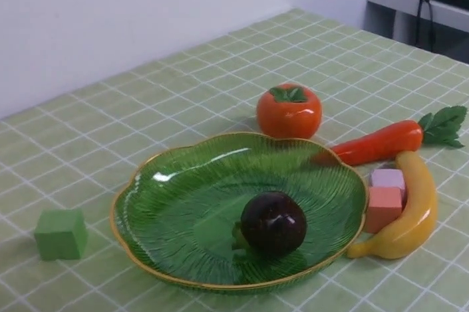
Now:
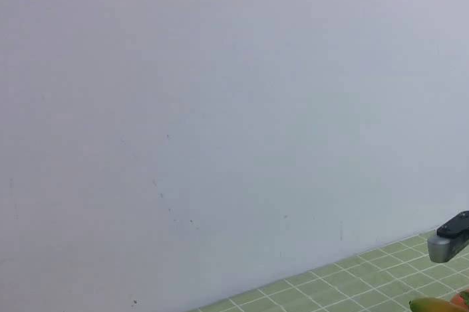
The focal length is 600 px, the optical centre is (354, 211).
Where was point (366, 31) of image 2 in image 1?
out of view
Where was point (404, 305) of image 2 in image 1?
[212, 109]
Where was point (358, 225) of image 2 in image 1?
[150, 24]
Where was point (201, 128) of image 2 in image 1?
out of view
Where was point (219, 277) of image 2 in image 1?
out of view
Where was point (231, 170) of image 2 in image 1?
out of view
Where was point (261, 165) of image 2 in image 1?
out of view
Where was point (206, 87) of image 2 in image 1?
out of view
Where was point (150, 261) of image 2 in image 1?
out of view
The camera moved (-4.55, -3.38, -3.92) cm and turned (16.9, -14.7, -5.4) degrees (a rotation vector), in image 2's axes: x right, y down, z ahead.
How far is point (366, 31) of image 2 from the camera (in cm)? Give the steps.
Same point in image 1: out of view, so can't triangulate
Depth: about 80.5 cm
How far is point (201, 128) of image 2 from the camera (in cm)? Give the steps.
Same point in image 1: out of view, so can't triangulate
Depth: about 71.4 cm
